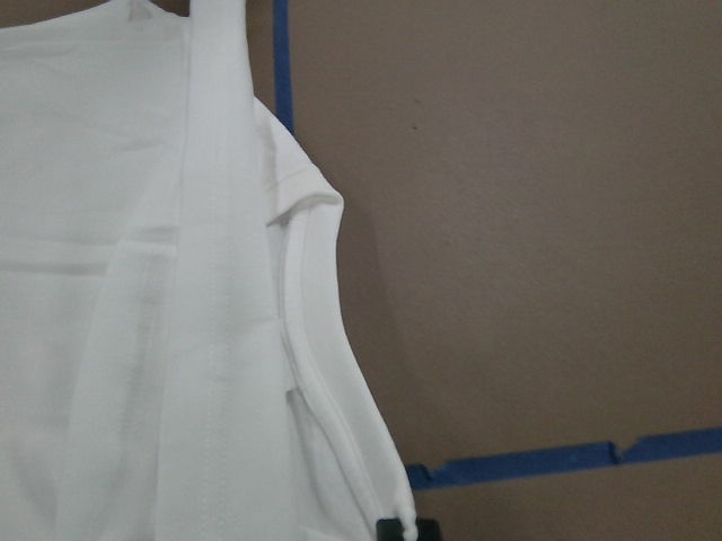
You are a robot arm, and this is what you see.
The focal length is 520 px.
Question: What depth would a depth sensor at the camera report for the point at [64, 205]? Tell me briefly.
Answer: Its depth is about 26.5 cm.

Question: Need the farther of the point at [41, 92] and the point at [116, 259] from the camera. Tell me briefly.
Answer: The point at [41, 92], by depth.

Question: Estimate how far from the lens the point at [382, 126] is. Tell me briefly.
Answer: 29.3 cm.

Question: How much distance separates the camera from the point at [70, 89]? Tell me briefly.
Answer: About 30.5 cm from the camera.

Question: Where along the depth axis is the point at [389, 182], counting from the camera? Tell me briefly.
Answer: It's about 27.5 cm away.

